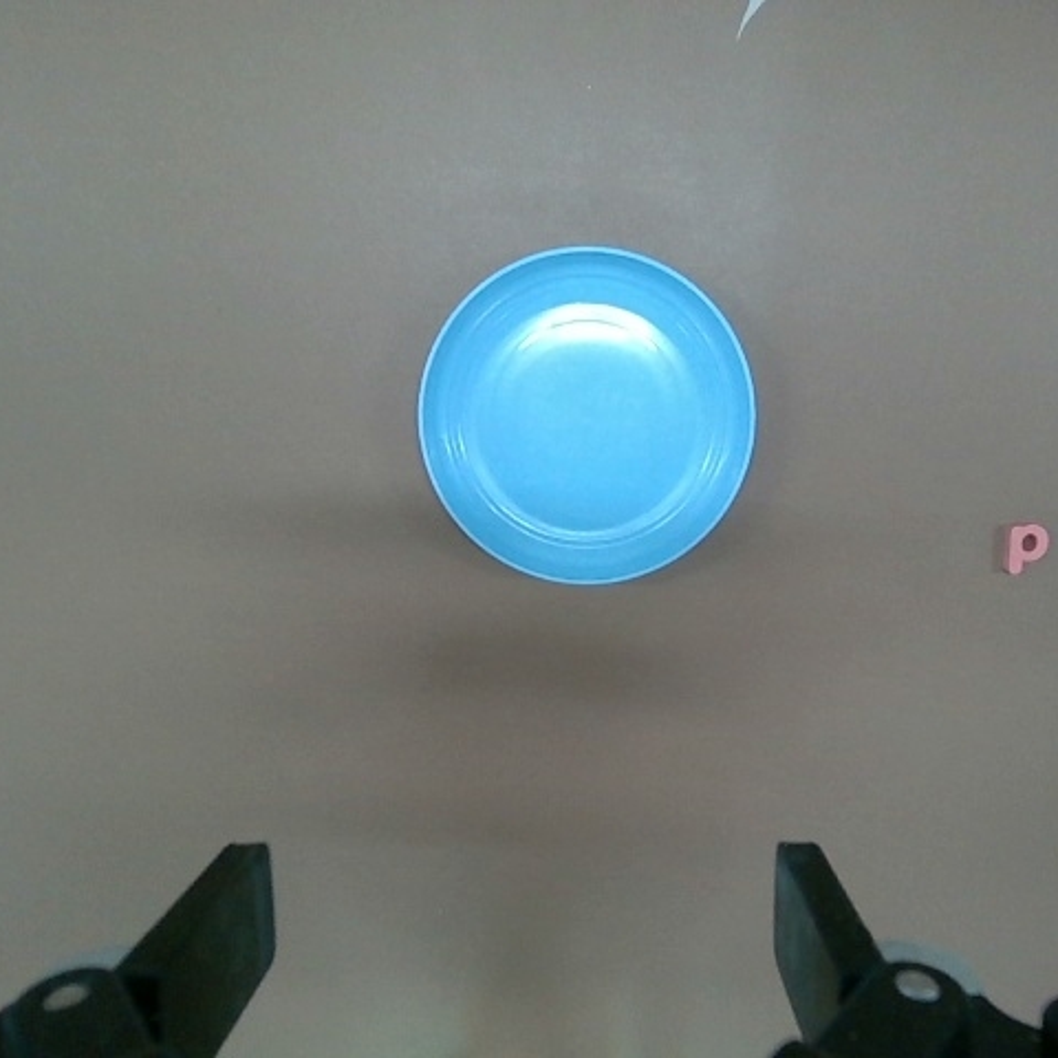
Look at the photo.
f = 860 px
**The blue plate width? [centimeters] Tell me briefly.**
roughly 20 cm

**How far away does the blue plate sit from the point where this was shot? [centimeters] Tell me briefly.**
52 cm from the camera.

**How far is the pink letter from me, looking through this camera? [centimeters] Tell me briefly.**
Its depth is about 55 cm.

